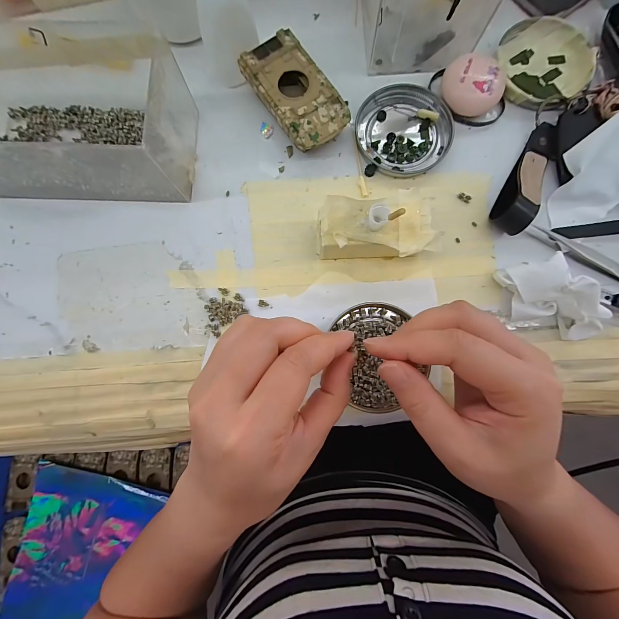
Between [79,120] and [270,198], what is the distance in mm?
180

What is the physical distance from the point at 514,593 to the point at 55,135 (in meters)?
0.474

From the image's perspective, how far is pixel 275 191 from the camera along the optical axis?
24.7 centimetres

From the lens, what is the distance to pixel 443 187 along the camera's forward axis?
0.803 feet

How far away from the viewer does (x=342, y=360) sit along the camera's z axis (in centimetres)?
16.4

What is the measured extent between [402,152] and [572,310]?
0.585 feet

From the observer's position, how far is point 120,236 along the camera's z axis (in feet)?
0.798

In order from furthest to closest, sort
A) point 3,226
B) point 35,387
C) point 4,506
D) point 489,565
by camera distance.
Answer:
point 4,506
point 3,226
point 35,387
point 489,565

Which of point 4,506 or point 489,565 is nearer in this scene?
point 489,565

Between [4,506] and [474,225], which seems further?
[4,506]

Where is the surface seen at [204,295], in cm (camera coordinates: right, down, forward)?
(-8.5, -1.2, 23.8)

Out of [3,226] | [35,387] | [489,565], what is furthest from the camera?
[3,226]

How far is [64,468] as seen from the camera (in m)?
0.483

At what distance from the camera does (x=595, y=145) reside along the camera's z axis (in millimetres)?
220

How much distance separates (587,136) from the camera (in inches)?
8.81

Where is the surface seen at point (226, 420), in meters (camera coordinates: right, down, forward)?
(-0.035, 0.047, 0.124)

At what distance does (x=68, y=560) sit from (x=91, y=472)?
13.7 cm

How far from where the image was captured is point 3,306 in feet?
0.789

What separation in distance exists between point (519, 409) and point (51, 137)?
0.393 metres

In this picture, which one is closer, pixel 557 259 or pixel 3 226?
pixel 557 259

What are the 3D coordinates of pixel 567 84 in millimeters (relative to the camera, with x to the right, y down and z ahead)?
(221, -193, 251)

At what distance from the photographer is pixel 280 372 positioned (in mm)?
131

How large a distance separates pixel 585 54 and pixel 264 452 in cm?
39.3
